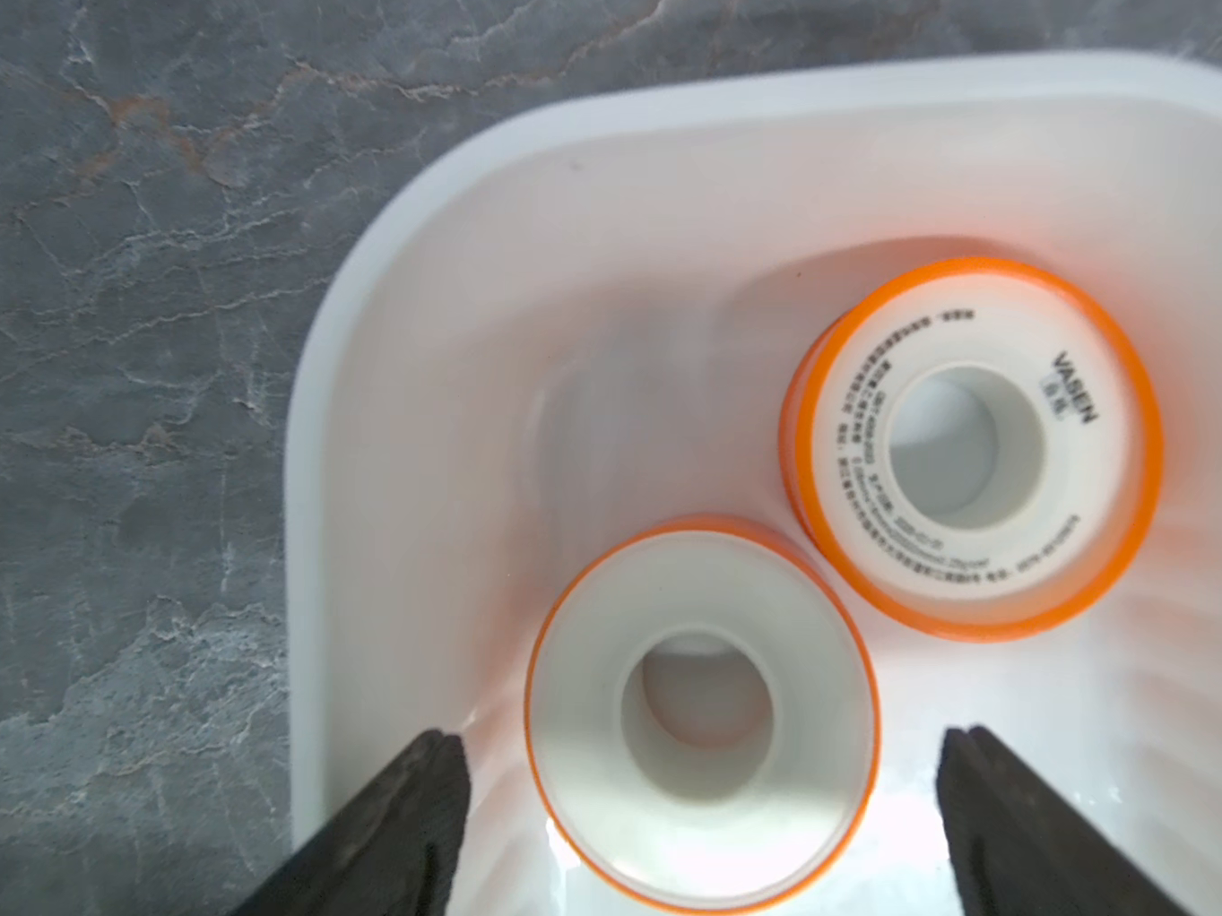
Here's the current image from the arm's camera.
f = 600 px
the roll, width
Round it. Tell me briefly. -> Around 3 inches across.
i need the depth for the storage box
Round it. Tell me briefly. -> Approximately 3 inches.
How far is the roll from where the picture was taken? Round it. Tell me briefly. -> About 5 inches from the camera.
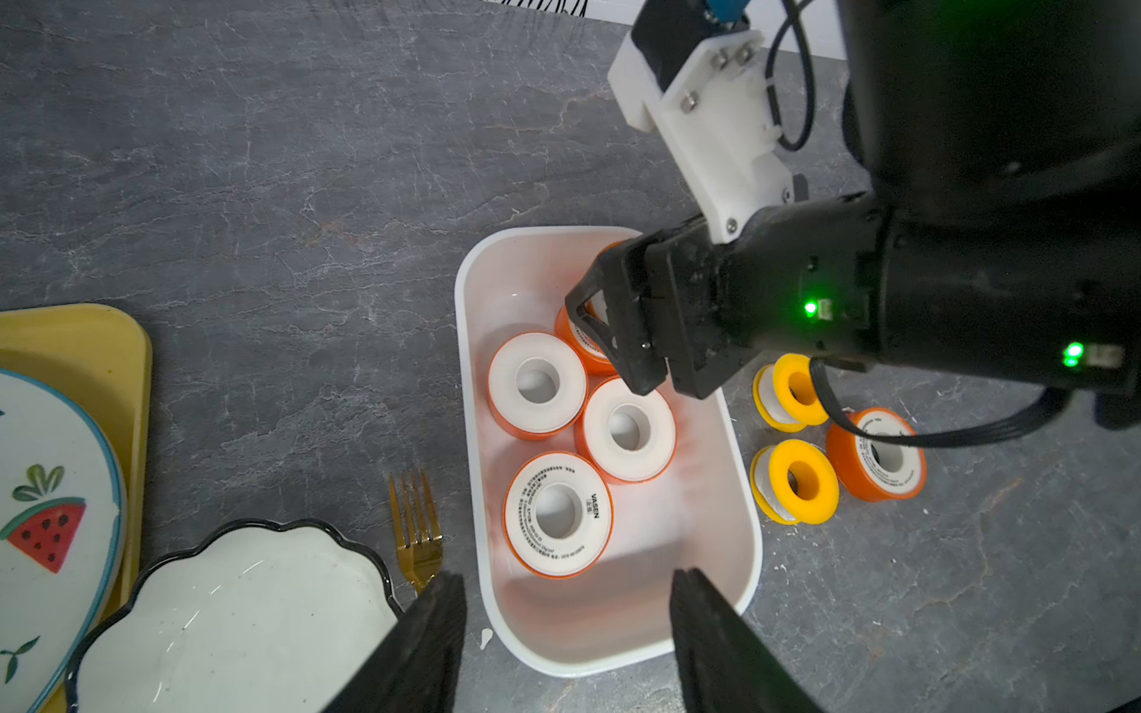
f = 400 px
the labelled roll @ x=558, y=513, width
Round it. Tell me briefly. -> Around 3 inches across.
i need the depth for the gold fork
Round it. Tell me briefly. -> Approximately 10 inches.
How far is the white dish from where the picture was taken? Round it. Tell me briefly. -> About 9 inches from the camera.
